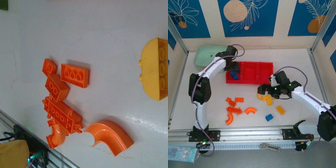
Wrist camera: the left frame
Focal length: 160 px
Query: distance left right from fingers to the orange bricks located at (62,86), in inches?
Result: 3 inches left.
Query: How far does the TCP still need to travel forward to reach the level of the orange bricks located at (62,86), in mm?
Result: About 199 millimeters.
